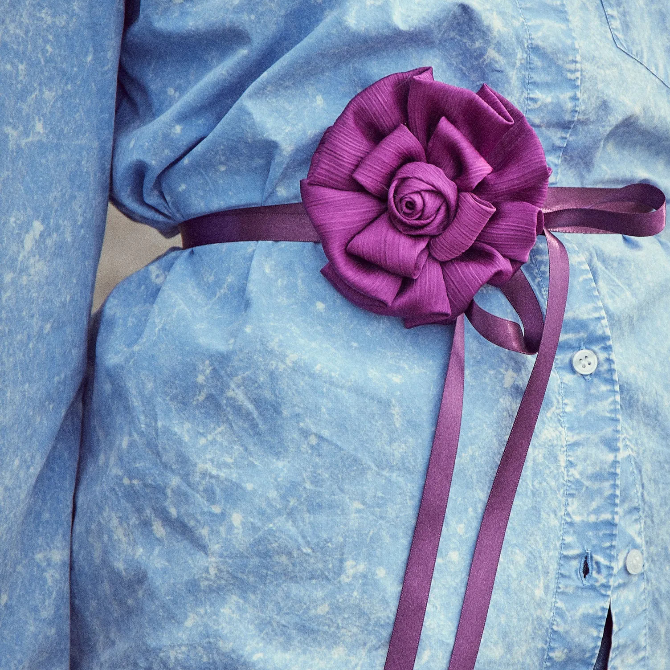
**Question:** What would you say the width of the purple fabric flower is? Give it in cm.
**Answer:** ~12.4cm

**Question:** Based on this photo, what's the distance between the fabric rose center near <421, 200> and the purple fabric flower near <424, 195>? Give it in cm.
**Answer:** ~0.4cm

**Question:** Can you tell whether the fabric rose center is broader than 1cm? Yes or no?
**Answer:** yes

